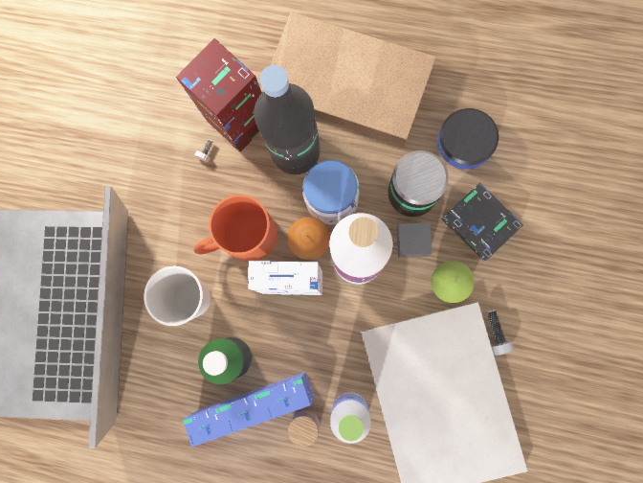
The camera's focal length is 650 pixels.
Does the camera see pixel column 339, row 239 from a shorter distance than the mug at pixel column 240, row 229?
Yes
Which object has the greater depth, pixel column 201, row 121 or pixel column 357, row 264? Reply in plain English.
For pixel column 201, row 121 versus pixel column 357, row 264, the deeper object is pixel column 201, row 121.
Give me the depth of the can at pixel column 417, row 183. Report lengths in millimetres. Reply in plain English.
The camera depth at the can at pixel column 417, row 183 is 877 mm.
